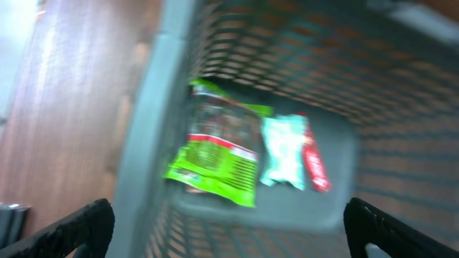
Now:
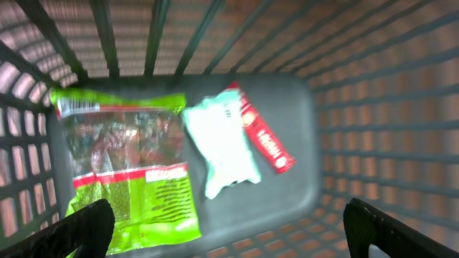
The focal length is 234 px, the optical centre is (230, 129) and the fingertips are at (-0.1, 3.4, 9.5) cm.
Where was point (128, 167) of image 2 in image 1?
[225, 139]
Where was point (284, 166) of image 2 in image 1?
[321, 187]
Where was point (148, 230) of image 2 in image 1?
[221, 186]
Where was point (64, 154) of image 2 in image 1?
[183, 118]
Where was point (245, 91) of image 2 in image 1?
[309, 120]
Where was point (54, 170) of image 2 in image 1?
[178, 125]
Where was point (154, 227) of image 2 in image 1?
[225, 186]
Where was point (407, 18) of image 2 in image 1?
[447, 100]
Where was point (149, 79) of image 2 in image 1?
[248, 90]
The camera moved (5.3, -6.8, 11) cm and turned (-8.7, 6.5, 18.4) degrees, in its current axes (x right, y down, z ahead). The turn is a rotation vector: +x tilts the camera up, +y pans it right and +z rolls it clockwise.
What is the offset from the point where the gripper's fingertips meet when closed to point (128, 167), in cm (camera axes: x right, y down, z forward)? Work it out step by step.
Match in image 1: (225, 139)
Lens distortion: small
Without the rotation = (225, 139) rotated by (8.7, -6.5, -18.4) degrees = (196, 109)
Parallax in x = 196 - 128 = 68 px
Pixels from centre = 196 - 230 = -34 px
Depth = (focal length * move right - pixels from centre * move ahead) / parallax = (234 * 5.3 - (-34) * 11) / 68 = (1240.2 - (-374)) / 68 = 1614.2 / 68 = 23.7 cm
Right of the camera = (x - centre x) * depth / focal length = (128 - 230) * 23.7 / 234 = -10.3 cm
Down from the camera = (y - centre y) * depth / focal length = (167 - 129) * 23.7 / 234 = 3.8 cm
From the fingertips = (right, down, depth) - fingertips = (-10.3, 3.8, 23.7) - (-0.1, 3.4, 9.5) = (-10.2, 0.4, 14.2) cm
Between the fingers? no
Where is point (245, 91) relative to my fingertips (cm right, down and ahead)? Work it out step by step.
Match in image 1: (309, 120)
Lens distortion: small
Without the rotation = (309, 120) rotated by (8.7, -6.5, -18.4) degrees = (270, 65)
Parallax in y = 65 - 91 = -26 px
Pixels from centre = 65 - 129 = -64 px
Depth = (focal length * move down - pixels from centre * move ahead) / parallax = (234 * (-6.8) - (-64) * 11) / (-26) = (-1591.2 - (-704)) / (-26) = -887.2 / (-26) = 34.1 cm
Right of the camera = (x - centre x) * depth / focal length = (245 - 230) * 34.1 / 234 = 2.2 cm
Down from the camera = (y - centre y) * depth / focal length = (91 - 129) * 34.1 / 234 = -5.5 cm
From the fingertips = (right, down, depth) - fingertips = (2.2, -5.5, 34.1) - (-0.1, 3.4, 9.5) = (2.3, -8.9, 24.6) cm
Between the fingers? no
